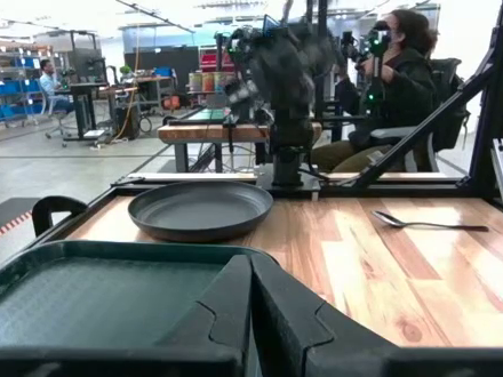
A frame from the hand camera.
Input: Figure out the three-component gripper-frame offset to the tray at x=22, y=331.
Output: left: 0.210 m; down: 0.190 m; forward: 0.211 m
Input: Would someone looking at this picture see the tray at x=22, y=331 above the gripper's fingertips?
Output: no
